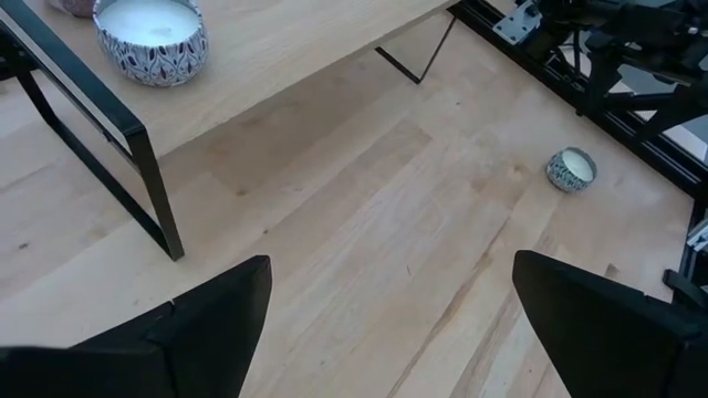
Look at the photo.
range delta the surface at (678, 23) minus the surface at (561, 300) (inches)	11.1
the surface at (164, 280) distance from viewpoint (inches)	12.5
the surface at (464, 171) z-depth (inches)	18.9
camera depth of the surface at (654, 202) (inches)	22.2
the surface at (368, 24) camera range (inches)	13.0
